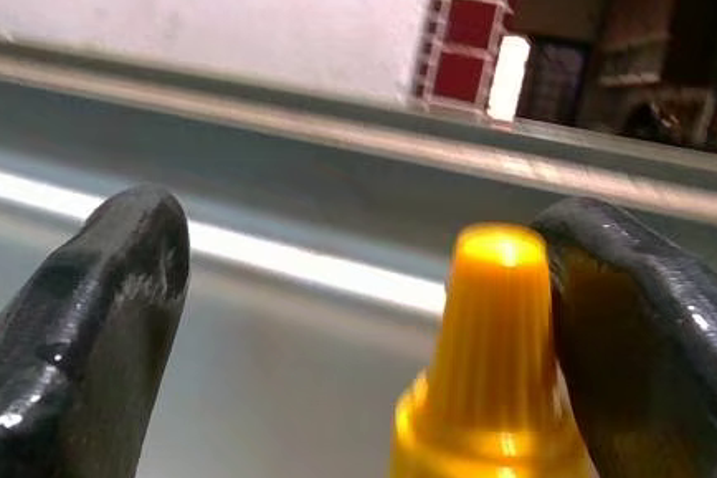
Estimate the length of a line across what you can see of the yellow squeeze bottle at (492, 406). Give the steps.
Actual size ≈ 2.2 cm
Endpoints: (397, 406), (565, 406)
Size in the image = 565 - 397 = 168 px
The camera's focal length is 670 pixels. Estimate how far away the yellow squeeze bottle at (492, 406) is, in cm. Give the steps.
Distance from the camera = focal length · actual size / size in the image = 670 · 2.2 / 168 = 8.8 cm
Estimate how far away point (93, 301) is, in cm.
6.6
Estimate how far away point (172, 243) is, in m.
0.091
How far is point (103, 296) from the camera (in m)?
0.067
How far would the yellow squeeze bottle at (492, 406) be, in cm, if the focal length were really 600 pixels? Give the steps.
Distance from the camera = focal length · actual size / size in the image = 600 · 2.2 / 168 = 7.9 cm
